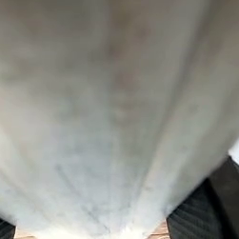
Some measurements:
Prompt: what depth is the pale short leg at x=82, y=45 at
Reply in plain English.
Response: Maybe 0.041 m.

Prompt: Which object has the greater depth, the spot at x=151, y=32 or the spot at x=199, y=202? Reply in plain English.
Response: Looks like the spot at x=199, y=202.

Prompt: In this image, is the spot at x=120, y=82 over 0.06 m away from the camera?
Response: No.

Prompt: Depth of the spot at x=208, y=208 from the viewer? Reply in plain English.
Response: About 0.065 m from the camera.

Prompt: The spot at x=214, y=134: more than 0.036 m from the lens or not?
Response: Yes.

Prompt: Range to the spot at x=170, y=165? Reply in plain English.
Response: Roughly 0.065 m.

